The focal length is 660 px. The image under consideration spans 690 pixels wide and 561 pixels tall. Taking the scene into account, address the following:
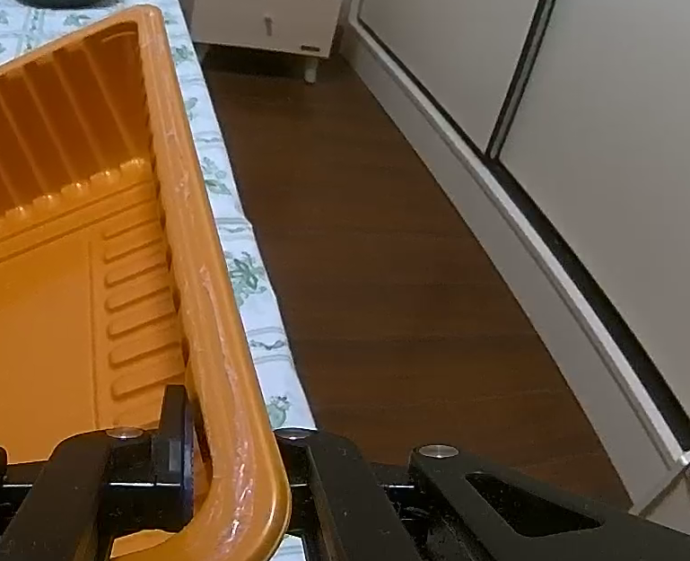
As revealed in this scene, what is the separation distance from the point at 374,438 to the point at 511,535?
36.98 inches

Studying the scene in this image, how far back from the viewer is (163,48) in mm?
226

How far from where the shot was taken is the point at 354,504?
78 millimetres

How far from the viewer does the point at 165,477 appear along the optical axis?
0.09m

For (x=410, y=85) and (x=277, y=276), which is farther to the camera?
(x=410, y=85)

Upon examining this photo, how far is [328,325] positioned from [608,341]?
484mm

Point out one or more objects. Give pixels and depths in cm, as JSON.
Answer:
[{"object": "wood floor", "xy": [385, 250], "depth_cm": 133.2}, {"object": "tray", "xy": [223, 340], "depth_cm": 12.2}]

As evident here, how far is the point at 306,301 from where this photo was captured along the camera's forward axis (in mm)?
1162

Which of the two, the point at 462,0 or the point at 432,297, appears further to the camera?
the point at 462,0

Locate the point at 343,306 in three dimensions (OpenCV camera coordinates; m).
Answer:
(-0.003, 0.045, 1.177)

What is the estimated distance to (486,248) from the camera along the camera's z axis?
140.4 cm

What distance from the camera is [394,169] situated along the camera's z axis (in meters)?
1.58

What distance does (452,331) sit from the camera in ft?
3.93

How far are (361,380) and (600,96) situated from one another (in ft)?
2.19

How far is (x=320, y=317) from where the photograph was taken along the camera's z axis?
1.14 m

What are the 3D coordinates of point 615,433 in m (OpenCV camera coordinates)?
(0.460, 0.252, 1.039)

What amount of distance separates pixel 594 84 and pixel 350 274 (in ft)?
1.92
